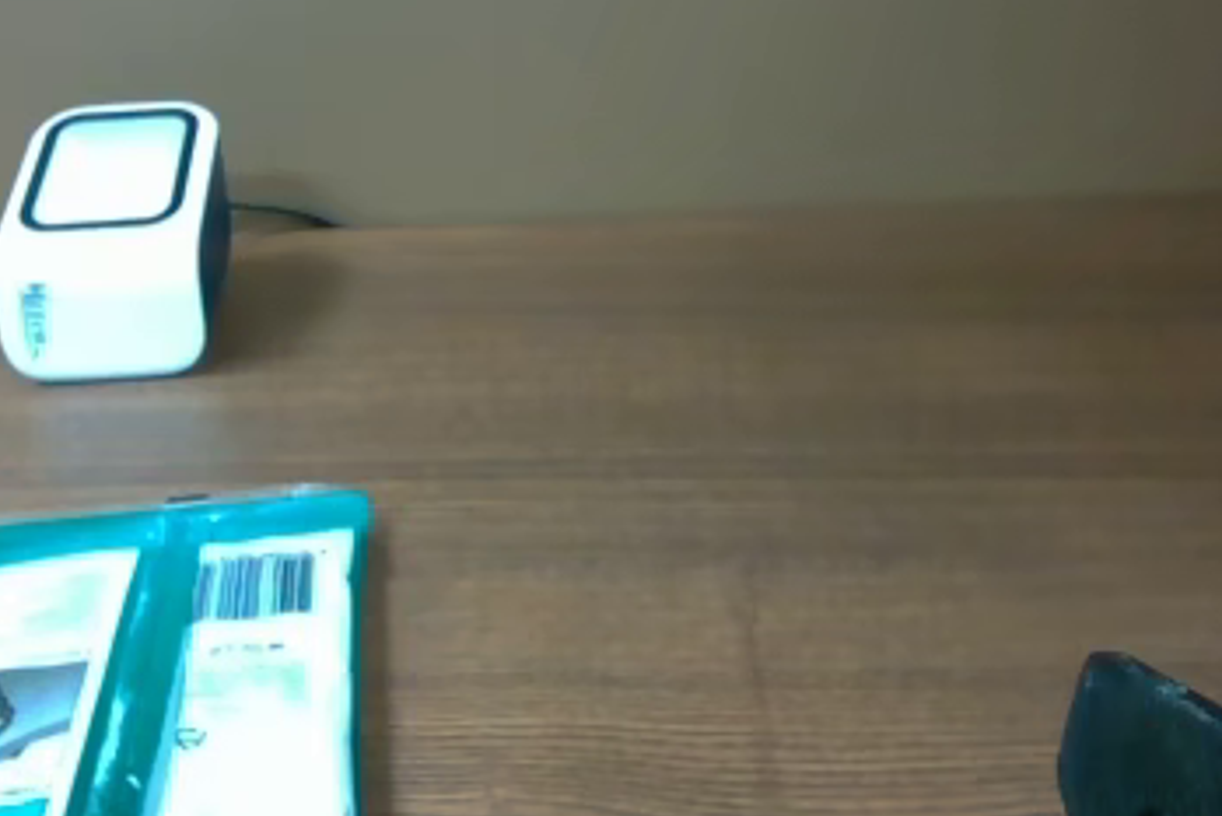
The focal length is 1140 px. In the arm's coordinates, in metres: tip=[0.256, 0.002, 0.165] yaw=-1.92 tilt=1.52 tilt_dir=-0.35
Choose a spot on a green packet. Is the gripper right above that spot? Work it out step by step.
Green packet: pixel (152, 625)
Where the gripper would land: below the image
Offset right in the image ~ -0.114 m
Offset up in the image ~ 0.181 m
Image right, in the arm's axes = (cos(yaw), sin(yaw)) = (cos(-1.92), sin(-1.92)) = (-0.342, -0.940)
Image up, in the arm's axes = (-sin(yaw), cos(yaw)) = (0.940, -0.342)
Move = offset right * image right + offset up * image up = -0.114 * (-0.342, -0.940) + 0.181 * (0.940, -0.342) = (0.209, 0.045) m
New position = tip + move = (0.256, 0.002) + (0.209, 0.045) = (0.465, 0.047) m
Length of the move = sqrt(0.209**2 + 0.045**2) = 0.214 m
Lined up (within 0.02 m)? 0.214 >= 0.02, so no
